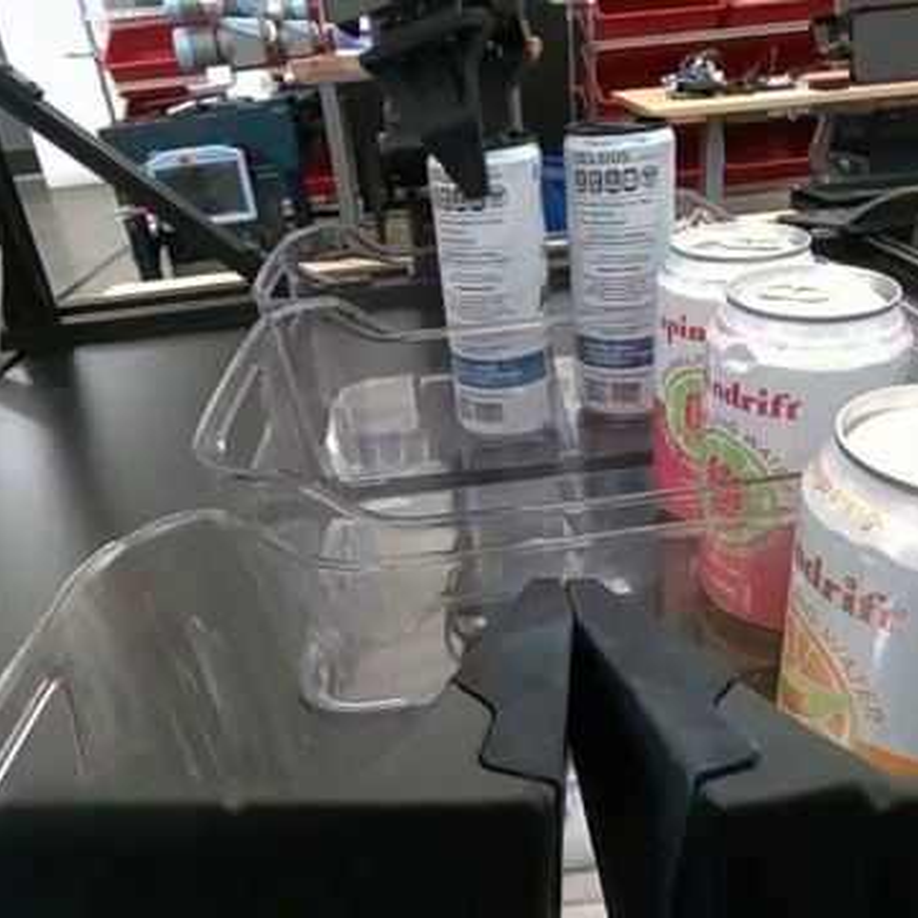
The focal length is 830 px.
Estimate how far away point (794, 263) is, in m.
0.291
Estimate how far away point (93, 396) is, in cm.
61.6
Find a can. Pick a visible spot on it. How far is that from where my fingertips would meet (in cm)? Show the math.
Where the fingertips would meet: pixel (565, 603), depth ~ 10.9 cm
Can: pixel (620, 149), depth ~ 40.4 cm
Ahead = object depth - fingertip depth = 40.4 - 10.9 = 29.5 cm
Right of the fingertips ~ 5.6 cm
Down from the fingertips ~ -17.2 cm
Straight-line distance = sqrt(ahead**2 + right**2 + down**2) = sqrt(29.5**2 + 5.6**2 + (-17.2)**2) = 34.6 cm
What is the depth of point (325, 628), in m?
0.342
